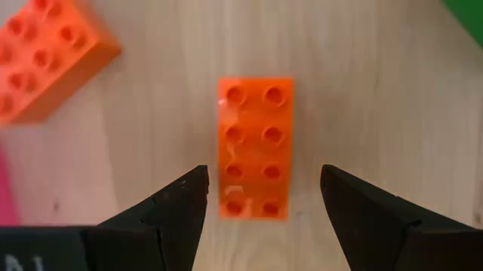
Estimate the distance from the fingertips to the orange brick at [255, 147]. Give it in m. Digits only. 0.018
